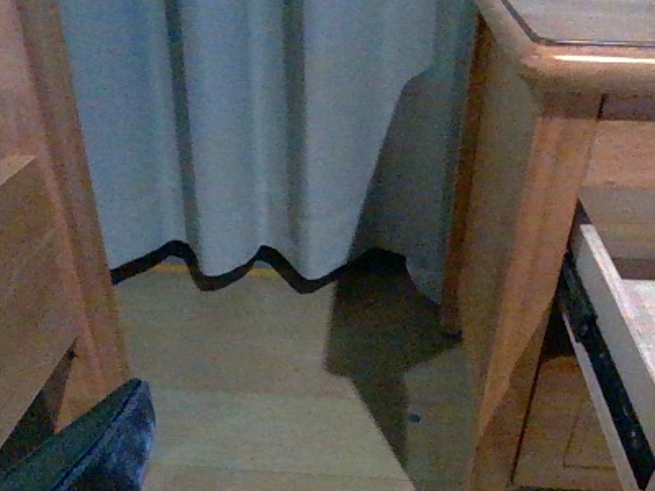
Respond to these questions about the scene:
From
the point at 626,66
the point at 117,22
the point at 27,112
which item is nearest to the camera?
the point at 626,66

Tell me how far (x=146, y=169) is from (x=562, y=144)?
2.157 ft

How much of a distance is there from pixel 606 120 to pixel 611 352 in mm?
140

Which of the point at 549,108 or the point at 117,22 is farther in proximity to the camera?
the point at 117,22

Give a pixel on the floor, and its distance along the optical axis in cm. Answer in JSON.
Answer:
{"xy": [274, 477], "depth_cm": 68.9}

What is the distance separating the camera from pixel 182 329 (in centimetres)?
91.3

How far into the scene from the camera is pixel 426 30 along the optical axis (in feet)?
2.63

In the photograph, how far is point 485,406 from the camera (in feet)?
1.67

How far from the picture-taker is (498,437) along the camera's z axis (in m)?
0.53

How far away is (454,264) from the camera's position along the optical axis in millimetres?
764

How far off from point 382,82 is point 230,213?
0.28 meters

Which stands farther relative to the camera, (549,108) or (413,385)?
(413,385)

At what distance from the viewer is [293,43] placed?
0.81m

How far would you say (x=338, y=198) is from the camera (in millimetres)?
911

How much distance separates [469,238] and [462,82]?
231 millimetres

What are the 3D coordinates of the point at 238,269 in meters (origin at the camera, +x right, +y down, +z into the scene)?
(-0.141, 0.038, 1.046)

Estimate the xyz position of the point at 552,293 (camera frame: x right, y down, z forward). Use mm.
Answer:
(157, 34, 449)

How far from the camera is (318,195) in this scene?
894 millimetres
